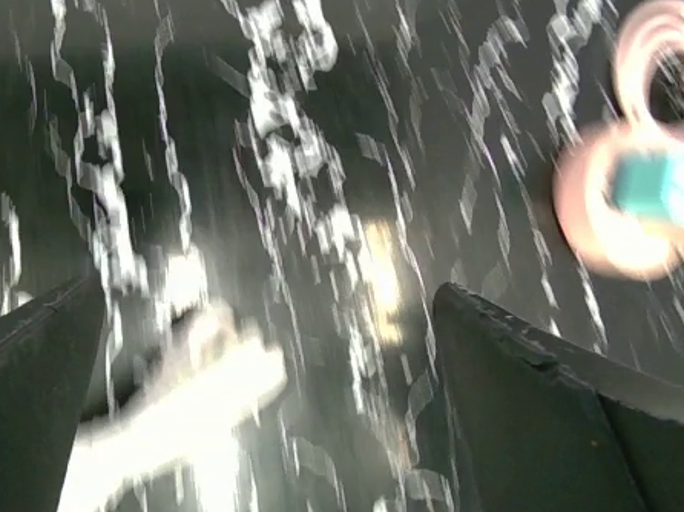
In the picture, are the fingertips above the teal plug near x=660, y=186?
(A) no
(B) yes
A
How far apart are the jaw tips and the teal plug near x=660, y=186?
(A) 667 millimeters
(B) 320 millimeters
B
